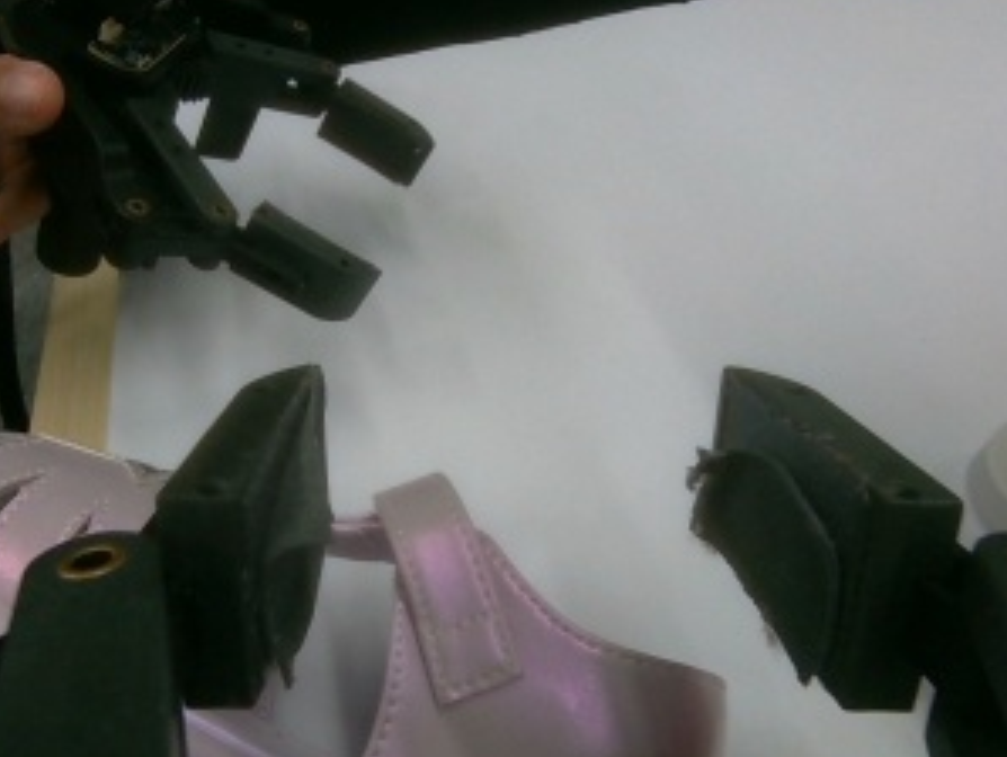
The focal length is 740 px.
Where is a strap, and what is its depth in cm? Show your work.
Position in the image: (434, 542)
Edges: (412, 598), (489, 574)
Size in pixels = sqrt((489 - 412)**2 + (598 - 574)**2) = 81 px
True size ~ 1.3 cm
Depth = focal length * true size / size in pixels = 740 * 1.3 / 81 = 11.9 cm
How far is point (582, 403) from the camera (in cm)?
23.2
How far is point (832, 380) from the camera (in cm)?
22.8
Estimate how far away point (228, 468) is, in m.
0.073
